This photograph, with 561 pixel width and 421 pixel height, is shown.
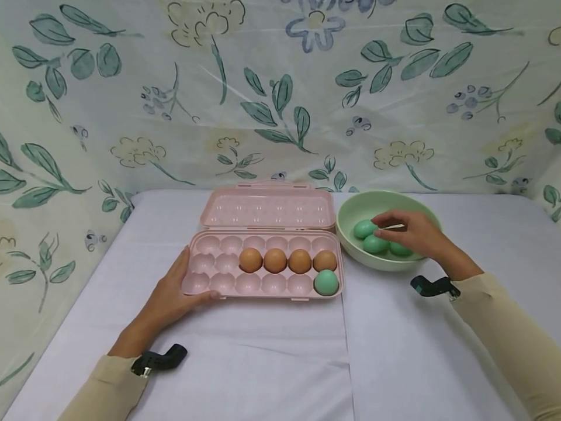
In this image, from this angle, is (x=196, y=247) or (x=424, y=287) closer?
(x=424, y=287)

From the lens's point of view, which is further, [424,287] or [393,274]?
[393,274]

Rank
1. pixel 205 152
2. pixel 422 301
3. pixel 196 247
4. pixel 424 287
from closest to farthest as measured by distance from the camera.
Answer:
pixel 424 287 < pixel 422 301 < pixel 196 247 < pixel 205 152

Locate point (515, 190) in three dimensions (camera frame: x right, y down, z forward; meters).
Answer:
(0.624, -0.058, 0.710)

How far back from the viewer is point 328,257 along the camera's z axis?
0.519 m

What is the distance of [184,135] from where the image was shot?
24.07 inches

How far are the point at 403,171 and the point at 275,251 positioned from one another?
396 mm

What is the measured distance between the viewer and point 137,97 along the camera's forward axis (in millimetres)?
550

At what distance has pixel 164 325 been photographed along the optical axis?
1.458ft

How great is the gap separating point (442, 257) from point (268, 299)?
11.72 inches

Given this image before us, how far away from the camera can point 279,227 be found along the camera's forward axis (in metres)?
0.588

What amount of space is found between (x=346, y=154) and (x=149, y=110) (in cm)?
44.1

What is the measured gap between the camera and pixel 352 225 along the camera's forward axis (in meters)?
0.592

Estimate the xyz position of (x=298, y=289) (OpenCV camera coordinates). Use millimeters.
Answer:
(34, 160, 498)

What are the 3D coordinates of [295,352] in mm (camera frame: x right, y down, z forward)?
(25, 251, 438)

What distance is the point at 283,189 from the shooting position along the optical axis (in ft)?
2.323

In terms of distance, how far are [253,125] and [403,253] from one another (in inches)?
16.79

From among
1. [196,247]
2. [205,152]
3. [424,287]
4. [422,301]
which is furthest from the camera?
[205,152]

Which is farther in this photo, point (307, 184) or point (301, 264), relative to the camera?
point (307, 184)

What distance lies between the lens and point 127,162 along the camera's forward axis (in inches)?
27.08

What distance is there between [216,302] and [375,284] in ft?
0.986

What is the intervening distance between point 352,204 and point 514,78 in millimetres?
380

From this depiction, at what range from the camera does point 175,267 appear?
50.4 centimetres
